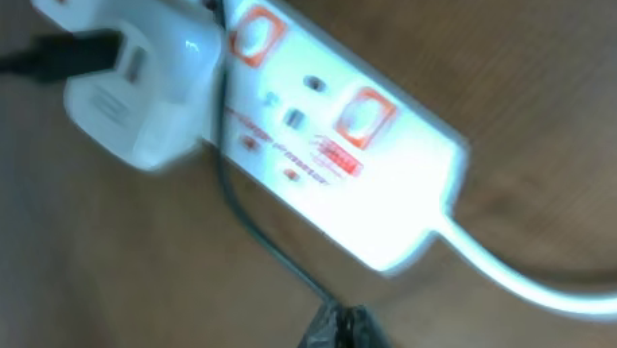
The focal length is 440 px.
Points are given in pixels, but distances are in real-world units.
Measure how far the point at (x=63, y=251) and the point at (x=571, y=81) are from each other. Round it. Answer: About 0.32 meters
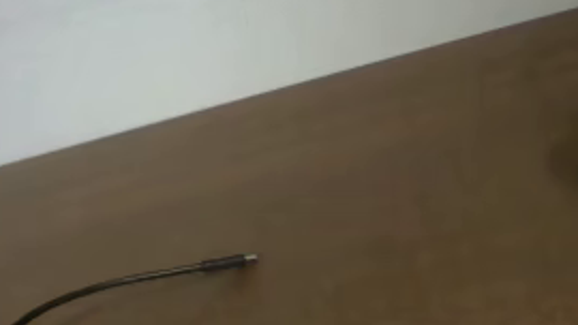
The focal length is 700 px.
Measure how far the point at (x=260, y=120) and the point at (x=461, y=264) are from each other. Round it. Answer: About 0.28 meters
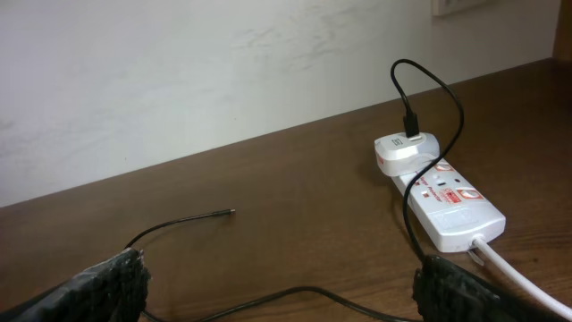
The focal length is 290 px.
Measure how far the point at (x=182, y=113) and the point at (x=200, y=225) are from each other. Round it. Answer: About 0.28 meters
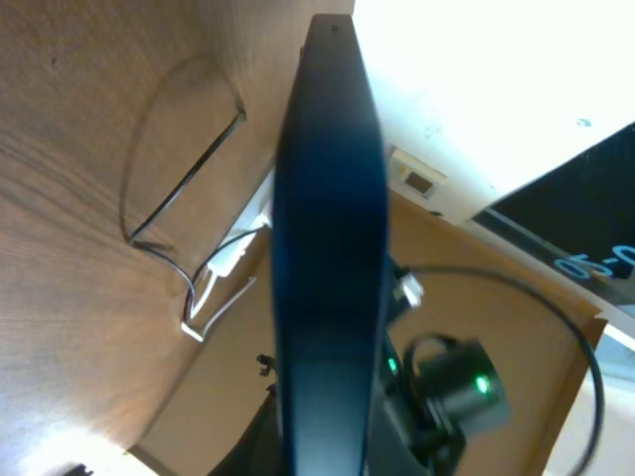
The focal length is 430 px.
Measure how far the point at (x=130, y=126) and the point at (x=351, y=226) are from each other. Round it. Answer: About 0.28 meters
